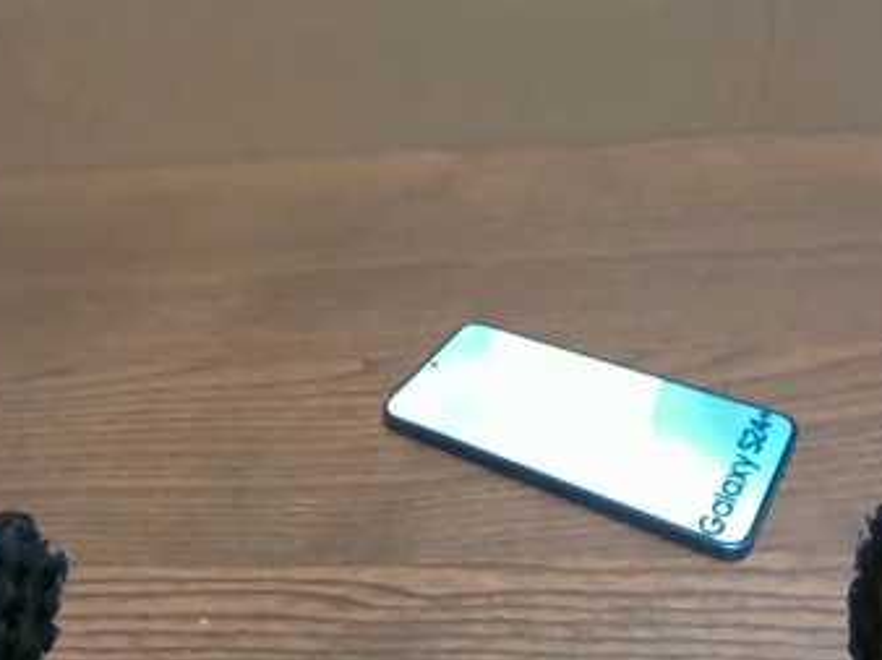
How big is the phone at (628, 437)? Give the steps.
True span ≈ 15.6 cm
Edges: (428, 359), (771, 493)
Span in the image = √((771 − 428)² + (493 − 359)²) = 368 px
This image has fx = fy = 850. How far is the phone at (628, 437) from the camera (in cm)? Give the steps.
Distance from the camera = focal length × true span / span in the image = 850 × 15.6 / 368 = 36.0 cm
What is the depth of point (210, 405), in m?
0.390
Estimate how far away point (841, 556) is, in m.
0.290
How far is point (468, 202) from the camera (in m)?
0.546
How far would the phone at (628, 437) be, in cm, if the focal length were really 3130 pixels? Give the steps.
Distance from the camera = focal length × true span / span in the image = 3130 × 15.6 / 368 = 132.7 cm
